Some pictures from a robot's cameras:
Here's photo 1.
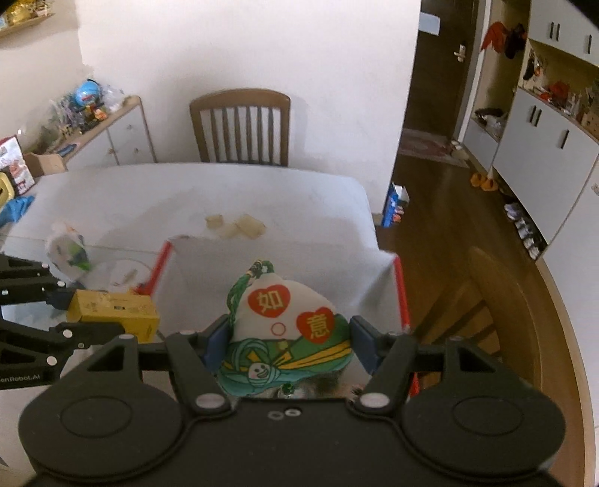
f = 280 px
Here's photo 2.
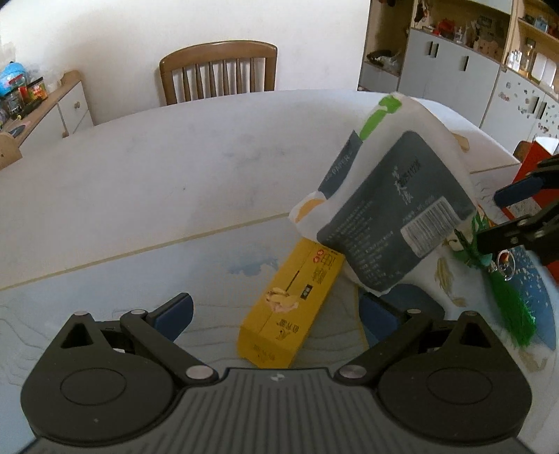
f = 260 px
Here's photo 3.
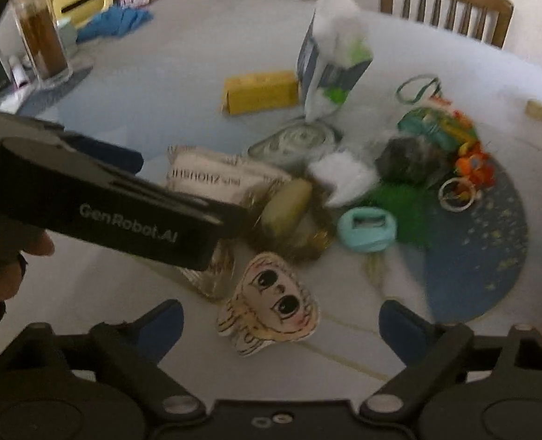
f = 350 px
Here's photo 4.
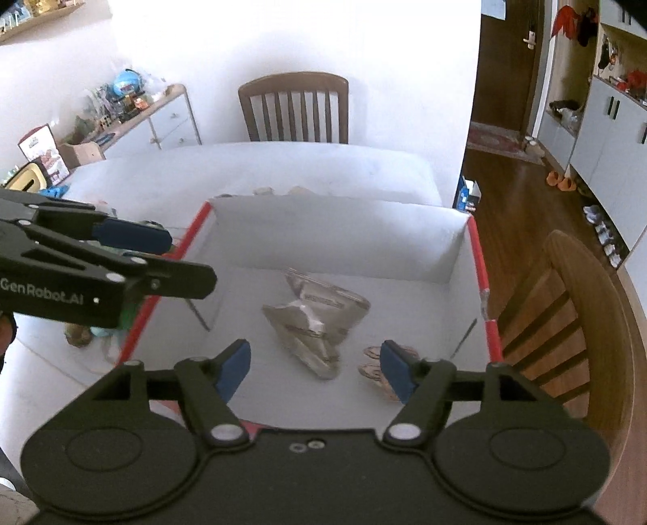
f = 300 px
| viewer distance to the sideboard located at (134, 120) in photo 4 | 944 mm |
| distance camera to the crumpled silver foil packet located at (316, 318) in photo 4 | 295 mm |
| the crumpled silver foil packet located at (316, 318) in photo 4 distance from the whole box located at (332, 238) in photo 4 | 93 mm |
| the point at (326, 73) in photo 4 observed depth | 996 mm |
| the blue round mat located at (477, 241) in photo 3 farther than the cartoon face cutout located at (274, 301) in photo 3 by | 50 mm |
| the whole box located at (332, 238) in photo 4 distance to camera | 332 mm |
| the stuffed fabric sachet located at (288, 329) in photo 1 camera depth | 126 mm |
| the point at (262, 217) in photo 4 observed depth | 326 mm |
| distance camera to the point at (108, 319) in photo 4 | 92 mm |
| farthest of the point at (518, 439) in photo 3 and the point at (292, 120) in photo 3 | The point at (292, 120) in photo 3 |
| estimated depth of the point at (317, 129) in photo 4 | 1215 mm |
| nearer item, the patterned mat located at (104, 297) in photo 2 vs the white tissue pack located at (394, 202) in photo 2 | The white tissue pack |
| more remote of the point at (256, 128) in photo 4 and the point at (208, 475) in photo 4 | The point at (256, 128) in photo 4 |
